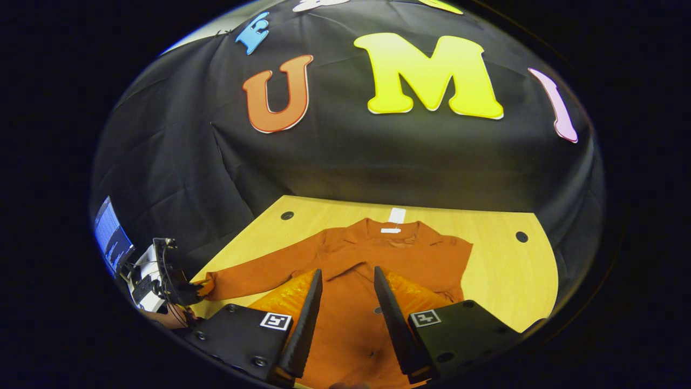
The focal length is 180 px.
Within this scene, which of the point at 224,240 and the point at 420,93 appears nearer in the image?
the point at 420,93

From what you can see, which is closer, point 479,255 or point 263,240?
point 479,255

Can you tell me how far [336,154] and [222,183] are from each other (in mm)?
609

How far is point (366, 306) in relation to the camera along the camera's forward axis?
11.01 inches

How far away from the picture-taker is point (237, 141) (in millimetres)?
598

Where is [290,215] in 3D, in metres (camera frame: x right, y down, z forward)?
(-0.226, 0.076, 0.667)

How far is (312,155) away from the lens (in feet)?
1.809

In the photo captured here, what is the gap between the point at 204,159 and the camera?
601 millimetres

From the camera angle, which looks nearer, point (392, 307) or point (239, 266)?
point (392, 307)

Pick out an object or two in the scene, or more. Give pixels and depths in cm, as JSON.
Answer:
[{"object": "small white tag", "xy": [394, 220], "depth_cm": 55.3}, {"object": "garment", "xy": [421, 254], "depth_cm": 37.4}]

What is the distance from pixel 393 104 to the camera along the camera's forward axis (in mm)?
371

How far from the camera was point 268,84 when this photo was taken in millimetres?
421

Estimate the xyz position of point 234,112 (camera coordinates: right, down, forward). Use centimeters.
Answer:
(-45.4, -40.0, 50.8)

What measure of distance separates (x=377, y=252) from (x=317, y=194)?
40.0 centimetres

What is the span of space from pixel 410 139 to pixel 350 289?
1.435ft

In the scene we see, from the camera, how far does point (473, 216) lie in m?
0.483

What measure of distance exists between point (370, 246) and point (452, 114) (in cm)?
45.4

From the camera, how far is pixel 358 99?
400 mm
